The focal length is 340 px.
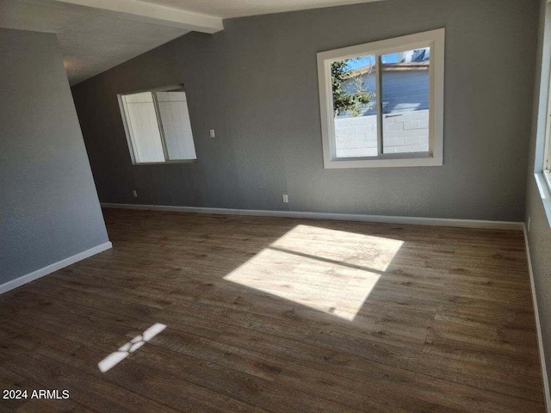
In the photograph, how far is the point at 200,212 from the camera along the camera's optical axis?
19.2ft

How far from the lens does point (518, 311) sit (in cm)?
227

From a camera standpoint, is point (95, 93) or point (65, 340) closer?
point (65, 340)

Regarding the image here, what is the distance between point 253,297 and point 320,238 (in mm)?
1390

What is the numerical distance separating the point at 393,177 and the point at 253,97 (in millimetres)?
2180

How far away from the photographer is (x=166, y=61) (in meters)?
5.36

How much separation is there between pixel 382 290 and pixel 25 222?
3.68 m

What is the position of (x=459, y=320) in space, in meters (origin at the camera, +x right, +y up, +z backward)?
(1.20, -0.75, -2.24)

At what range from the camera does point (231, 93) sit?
16.2 ft

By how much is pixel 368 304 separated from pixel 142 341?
1.65 metres

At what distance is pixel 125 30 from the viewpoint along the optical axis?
13.9 ft

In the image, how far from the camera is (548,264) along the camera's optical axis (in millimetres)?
1733

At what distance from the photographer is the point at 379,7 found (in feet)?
12.0

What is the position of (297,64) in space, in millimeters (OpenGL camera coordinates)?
(277, 1786, -4320)

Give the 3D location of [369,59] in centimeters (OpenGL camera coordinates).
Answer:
(109, 170, -397)

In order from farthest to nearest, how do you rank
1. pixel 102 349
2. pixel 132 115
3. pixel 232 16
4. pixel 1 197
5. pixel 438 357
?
pixel 132 115, pixel 232 16, pixel 1 197, pixel 102 349, pixel 438 357

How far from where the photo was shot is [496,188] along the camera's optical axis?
358 centimetres

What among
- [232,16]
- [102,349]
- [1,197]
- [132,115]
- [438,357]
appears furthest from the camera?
[132,115]

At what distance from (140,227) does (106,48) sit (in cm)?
262

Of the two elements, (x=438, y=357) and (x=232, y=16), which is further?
(x=232, y=16)

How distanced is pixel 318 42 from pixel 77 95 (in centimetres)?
500

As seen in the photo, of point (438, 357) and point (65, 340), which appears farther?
point (65, 340)

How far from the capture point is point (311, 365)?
1.98m
